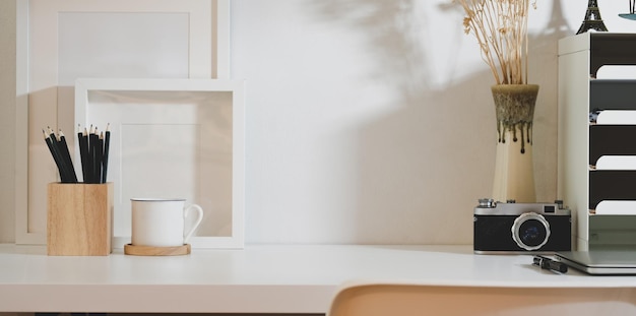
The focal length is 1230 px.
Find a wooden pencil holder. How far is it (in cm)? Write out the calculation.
Position in the image: (79, 219)
Endpoints: (75, 255), (83, 183)
Size in the image = √((83 - 75)² + (255 - 183)²) = 72 px
Actual size ≈ 10.1 cm
Distance = focal length × actual size / size in the image = 1230 × 10.1 / 72 = 172.5 cm
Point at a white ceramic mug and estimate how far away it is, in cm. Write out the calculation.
Position in the image: (162, 222)
Endpoints: (132, 223), (202, 218)
Size in the image = √((202 - 132)² + (223 - 218)²) = 70 px
Actual size ≈ 9.9 cm
Distance = focal length × actual size / size in the image = 1230 × 9.9 / 70 = 174.0 cm
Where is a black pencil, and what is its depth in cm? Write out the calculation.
Position in the image: (106, 152)
Endpoints: (104, 182), (109, 123)
Size in the image = √((109 - 104)² + (182 - 123)²) = 59 px
Actual size ≈ 8.4 cm
Distance = focal length × actual size / size in the image = 1230 × 8.4 / 59 = 175.1 cm
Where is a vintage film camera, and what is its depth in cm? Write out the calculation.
Position in the image: (521, 228)
Endpoints: (474, 227), (571, 228)
Size in the image = √((571 - 474)² + (228 - 227)²) = 97 px
Actual size ≈ 13.7 cm
Distance = focal length × actual size / size in the image = 1230 × 13.7 / 97 = 173.7 cm
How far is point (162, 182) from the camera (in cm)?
182.0
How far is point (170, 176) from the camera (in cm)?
182.2
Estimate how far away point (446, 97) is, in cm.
187.0
